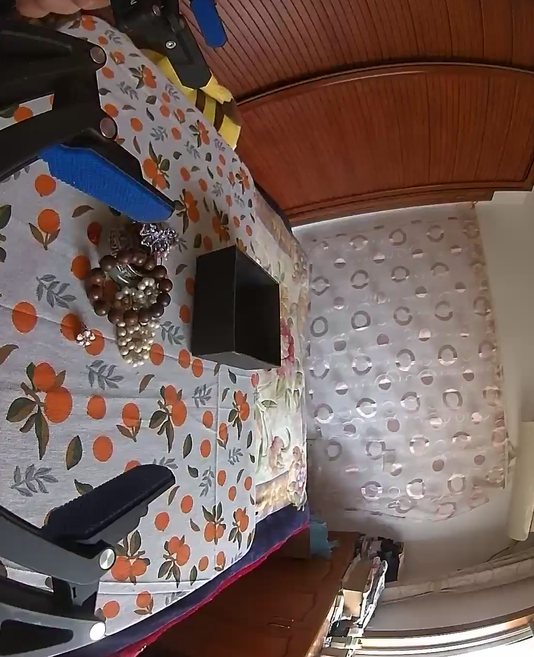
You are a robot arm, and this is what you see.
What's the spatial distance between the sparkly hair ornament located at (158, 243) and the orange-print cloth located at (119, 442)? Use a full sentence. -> The actual distance between the sparkly hair ornament located at (158, 243) and the orange-print cloth located at (119, 442) is close to 19.0 centimetres.
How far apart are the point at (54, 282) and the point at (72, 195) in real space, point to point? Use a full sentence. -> The estimated distance from the point at (72, 195) to the point at (54, 282) is 8.2 centimetres.
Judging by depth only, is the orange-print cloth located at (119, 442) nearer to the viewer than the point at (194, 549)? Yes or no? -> yes
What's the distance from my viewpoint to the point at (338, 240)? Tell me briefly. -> The depth of the point at (338, 240) is 236.4 centimetres.
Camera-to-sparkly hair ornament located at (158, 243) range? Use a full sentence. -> The camera sees the sparkly hair ornament located at (158, 243) at a depth of 27.4 centimetres.
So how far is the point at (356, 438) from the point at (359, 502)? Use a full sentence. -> The real-world distance between the point at (356, 438) and the point at (359, 502) is approximately 49.4 centimetres.
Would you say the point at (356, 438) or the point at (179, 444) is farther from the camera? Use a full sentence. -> Between the point at (179, 444) and the point at (356, 438), the one that lies farther from the camera is the point at (356, 438).
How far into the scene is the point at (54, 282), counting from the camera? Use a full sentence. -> The camera is separated from the point at (54, 282) by 18.4 centimetres.
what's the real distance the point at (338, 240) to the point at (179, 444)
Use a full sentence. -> Measured in 3D, the distance from the point at (338, 240) to the point at (179, 444) is 234.5 centimetres.
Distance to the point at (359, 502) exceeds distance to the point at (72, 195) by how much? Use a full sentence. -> Along the viewing axis, the point at (359, 502) lies beyond the point at (72, 195) by 164.4 centimetres.
